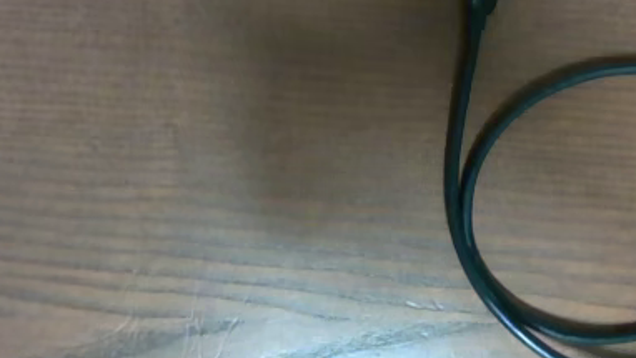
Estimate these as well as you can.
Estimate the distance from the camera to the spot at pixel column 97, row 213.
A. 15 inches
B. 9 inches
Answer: B
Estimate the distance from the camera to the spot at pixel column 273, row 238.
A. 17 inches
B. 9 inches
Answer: B
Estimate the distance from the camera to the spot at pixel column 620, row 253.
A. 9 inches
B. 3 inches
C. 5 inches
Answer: A
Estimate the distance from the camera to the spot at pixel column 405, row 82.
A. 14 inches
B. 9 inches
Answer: B
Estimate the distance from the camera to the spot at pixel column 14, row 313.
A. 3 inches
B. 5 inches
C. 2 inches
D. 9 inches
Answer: D
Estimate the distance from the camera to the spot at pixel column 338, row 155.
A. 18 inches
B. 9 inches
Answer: B
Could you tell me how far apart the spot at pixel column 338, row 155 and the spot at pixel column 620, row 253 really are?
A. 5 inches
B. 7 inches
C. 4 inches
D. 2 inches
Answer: A
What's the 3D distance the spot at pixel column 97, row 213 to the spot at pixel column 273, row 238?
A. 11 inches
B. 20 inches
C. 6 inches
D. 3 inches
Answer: D
